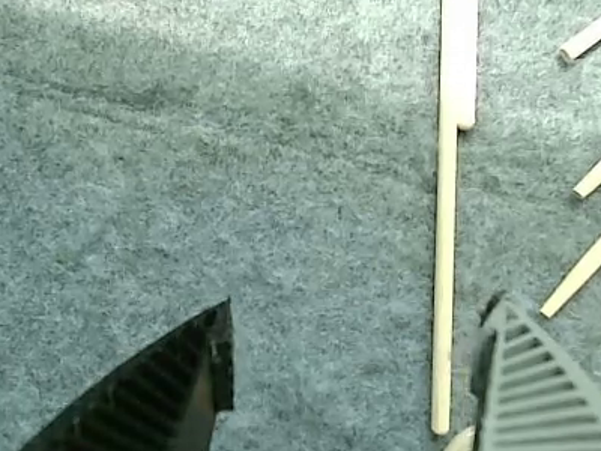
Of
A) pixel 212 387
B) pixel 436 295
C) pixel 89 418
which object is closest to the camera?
pixel 89 418

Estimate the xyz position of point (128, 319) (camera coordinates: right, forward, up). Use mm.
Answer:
(-54, 211, -30)

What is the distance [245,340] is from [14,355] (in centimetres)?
7.3

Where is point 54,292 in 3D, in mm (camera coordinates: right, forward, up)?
(-78, 212, -21)

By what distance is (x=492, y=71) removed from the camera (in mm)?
215

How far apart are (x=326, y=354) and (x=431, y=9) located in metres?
0.113

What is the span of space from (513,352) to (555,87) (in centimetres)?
12.9

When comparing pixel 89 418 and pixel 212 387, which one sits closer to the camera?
pixel 89 418

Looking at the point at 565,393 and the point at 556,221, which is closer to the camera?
the point at 565,393

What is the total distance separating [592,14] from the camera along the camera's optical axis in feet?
0.706

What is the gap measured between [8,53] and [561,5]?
0.176m

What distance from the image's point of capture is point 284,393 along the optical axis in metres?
0.210

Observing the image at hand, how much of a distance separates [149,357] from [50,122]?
12.8 centimetres

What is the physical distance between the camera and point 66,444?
9.1cm

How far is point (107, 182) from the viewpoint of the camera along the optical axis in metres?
0.213

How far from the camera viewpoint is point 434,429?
207mm

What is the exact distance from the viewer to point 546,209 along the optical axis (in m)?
0.212

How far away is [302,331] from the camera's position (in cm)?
21.1

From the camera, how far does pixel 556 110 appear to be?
0.214m

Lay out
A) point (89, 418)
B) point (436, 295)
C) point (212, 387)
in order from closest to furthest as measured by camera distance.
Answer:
1. point (89, 418)
2. point (212, 387)
3. point (436, 295)

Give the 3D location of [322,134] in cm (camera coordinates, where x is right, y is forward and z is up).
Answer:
(0.7, 21.4, 2.9)

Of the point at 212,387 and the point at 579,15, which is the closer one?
the point at 212,387

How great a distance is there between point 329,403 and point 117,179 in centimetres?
9.6
